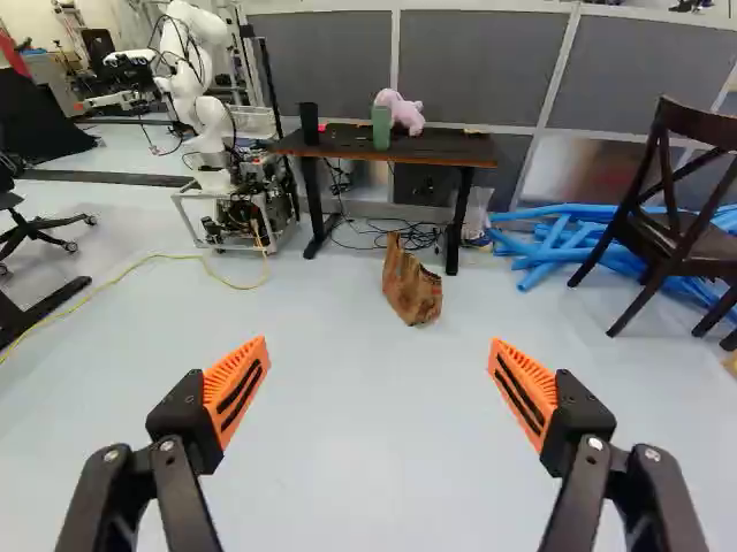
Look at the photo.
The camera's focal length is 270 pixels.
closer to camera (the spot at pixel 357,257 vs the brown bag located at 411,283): brown bag located at 411,283
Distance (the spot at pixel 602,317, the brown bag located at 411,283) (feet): 3
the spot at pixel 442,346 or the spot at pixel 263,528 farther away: spot at pixel 442,346
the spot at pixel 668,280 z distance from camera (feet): 5
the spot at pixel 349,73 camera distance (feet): 5
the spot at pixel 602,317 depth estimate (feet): 4
